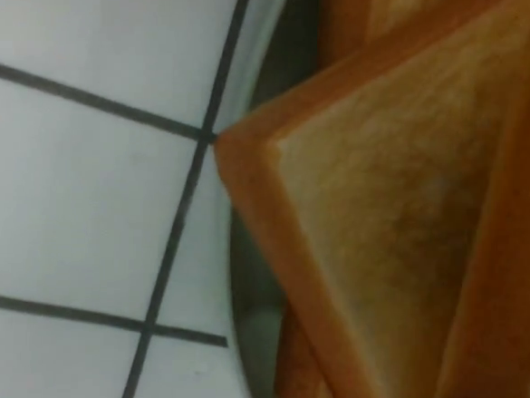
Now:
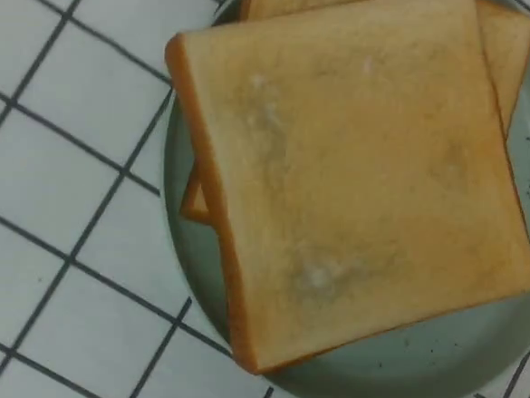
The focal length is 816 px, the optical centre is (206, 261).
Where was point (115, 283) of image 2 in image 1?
out of view
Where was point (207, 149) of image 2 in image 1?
[344, 350]
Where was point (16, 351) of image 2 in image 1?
out of view
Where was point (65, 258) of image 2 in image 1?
out of view
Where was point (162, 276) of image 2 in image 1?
out of view
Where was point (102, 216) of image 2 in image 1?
out of view
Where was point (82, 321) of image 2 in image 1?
out of view
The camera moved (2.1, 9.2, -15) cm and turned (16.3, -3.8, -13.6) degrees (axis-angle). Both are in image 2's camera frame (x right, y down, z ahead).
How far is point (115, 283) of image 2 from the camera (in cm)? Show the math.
Match in image 1: out of view, so can't triangulate
Depth by eye ≈ 30.8 cm
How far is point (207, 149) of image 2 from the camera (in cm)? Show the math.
Match in image 1: (344, 350)
Lens distortion: small
Without the rotation = (344, 350) rotated by (-16.3, 3.8, 13.6) degrees = (357, 641)
Parallax in y = 641 - 149 = 492 px
Pixels from centre = 641 - 261 = 380 px
Depth = (focal length * move down - pixels from centre * move ahead) / parallax = (816 * 9.2 - 380 * (-15)) / 492 = (7507.2 - (-5700)) / 492 = 13207.2 / 492 = 26.8 cm
